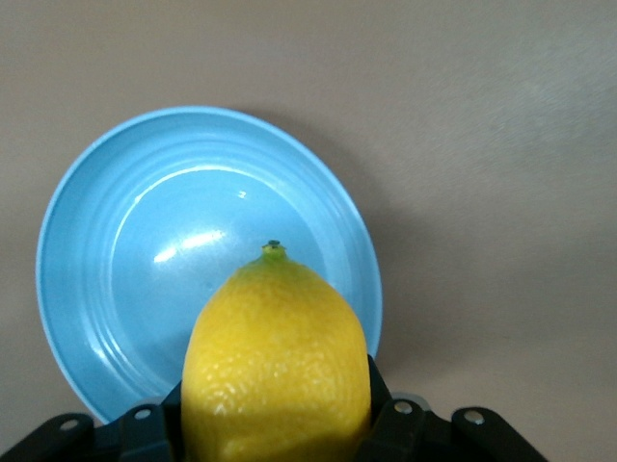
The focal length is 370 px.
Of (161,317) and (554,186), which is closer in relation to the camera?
(554,186)

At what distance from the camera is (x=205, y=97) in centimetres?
20.8

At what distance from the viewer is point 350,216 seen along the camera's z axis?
18.9 cm

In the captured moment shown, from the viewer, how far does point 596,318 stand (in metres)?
0.183

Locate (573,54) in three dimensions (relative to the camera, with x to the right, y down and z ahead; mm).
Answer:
(121, -83, 171)

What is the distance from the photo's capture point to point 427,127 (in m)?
0.188

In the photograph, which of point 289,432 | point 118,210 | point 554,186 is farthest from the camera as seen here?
point 118,210

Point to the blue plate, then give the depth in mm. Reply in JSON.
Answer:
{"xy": [126, 270], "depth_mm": 227}

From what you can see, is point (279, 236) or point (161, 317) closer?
point (279, 236)

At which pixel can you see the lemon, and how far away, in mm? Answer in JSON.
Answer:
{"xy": [277, 361], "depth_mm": 98}

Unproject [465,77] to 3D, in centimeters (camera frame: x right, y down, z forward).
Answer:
(7.6, -7.6, 18.1)

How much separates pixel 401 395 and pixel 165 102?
194 mm

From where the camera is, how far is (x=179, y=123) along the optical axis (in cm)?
19.5

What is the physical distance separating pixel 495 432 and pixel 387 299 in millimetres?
107

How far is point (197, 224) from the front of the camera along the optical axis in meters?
0.216

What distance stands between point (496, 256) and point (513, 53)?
9.9 centimetres

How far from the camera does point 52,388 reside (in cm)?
26.1

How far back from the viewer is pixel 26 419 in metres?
0.268

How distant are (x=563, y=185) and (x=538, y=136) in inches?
1.05
